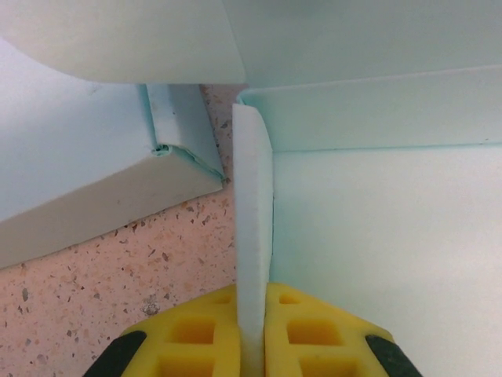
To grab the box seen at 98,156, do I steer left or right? left
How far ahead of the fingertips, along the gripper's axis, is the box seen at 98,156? roughly 1.1 cm
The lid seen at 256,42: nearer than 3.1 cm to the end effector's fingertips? nope
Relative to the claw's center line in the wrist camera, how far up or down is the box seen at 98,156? up by 4.2 cm
